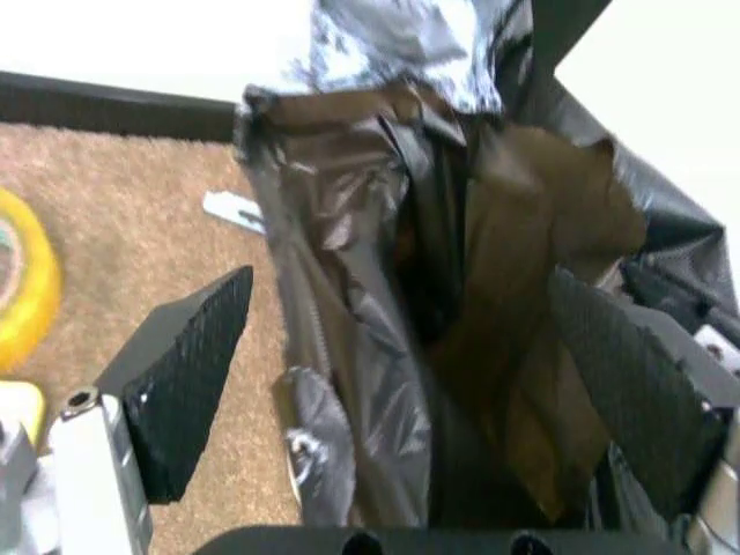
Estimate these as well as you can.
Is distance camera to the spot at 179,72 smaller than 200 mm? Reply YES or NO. NO
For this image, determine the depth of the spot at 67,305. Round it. 35 cm
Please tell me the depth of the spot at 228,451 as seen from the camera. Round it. 37 cm
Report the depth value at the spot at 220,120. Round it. 43 cm
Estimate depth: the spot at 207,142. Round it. 44 cm
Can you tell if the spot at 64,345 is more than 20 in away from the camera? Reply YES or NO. NO
